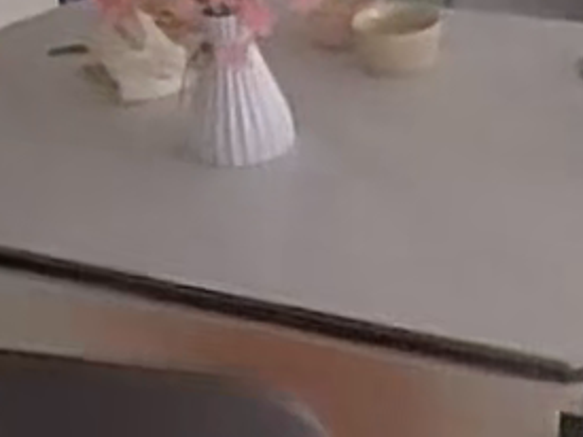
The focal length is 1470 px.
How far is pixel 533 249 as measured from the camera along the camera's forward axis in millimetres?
1802

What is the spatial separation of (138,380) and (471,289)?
1.900ft

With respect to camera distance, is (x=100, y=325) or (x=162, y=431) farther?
(x=100, y=325)

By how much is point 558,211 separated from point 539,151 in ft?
0.25

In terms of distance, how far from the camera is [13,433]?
1.39 metres

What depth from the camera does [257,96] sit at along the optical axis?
5.469 ft

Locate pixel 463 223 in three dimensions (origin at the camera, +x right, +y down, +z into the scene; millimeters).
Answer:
(214, 6, 1827)

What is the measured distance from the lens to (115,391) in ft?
4.52

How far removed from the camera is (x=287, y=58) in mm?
1847

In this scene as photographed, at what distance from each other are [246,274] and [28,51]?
1.392 feet

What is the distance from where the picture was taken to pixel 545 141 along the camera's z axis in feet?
5.89

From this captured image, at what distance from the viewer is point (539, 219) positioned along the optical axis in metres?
1.80

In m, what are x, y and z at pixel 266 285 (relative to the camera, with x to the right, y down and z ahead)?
(-0.032, 0.085, 1.872)

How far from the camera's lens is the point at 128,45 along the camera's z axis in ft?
5.95

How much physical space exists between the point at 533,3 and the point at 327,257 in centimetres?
88.8

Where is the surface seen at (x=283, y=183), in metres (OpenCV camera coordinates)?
(-0.010, -0.044, 1.872)

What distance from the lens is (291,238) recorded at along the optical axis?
1873mm

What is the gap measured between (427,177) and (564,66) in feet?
0.72

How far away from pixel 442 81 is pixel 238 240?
32.6 centimetres

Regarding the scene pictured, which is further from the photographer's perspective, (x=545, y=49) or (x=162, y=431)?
(x=545, y=49)
